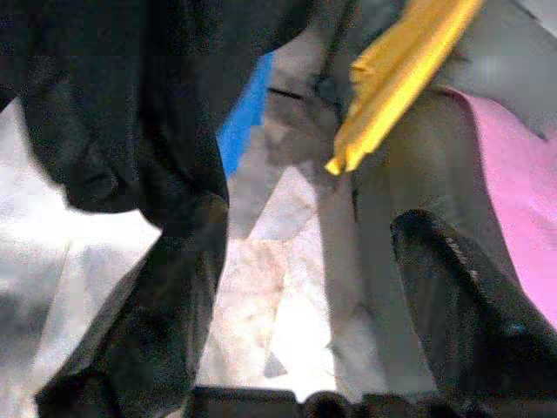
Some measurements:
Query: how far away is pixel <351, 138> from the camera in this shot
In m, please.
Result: roughly 0.741 meters
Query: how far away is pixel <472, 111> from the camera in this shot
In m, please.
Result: roughly 0.645 meters
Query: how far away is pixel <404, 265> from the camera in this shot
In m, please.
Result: roughly 0.093 meters
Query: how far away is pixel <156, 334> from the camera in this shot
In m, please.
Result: roughly 0.062 meters
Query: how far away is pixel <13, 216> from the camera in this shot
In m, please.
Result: roughly 0.670 meters
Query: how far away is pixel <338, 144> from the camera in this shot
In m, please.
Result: roughly 0.776 meters
